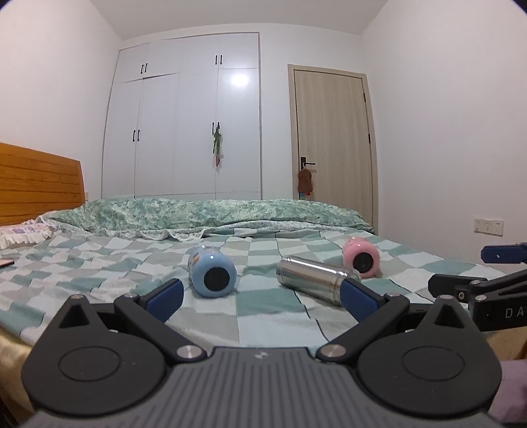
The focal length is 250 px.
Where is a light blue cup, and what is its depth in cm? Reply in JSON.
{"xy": [212, 271], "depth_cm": 41.0}
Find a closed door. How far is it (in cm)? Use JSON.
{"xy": [333, 138], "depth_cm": 234.8}
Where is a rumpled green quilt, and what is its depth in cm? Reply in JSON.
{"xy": [211, 214], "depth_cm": 117.1}
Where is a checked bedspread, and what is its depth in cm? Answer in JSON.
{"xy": [99, 263], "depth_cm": 59.1}
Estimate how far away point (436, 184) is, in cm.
152.1
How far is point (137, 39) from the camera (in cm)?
213.8
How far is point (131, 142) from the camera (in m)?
2.228
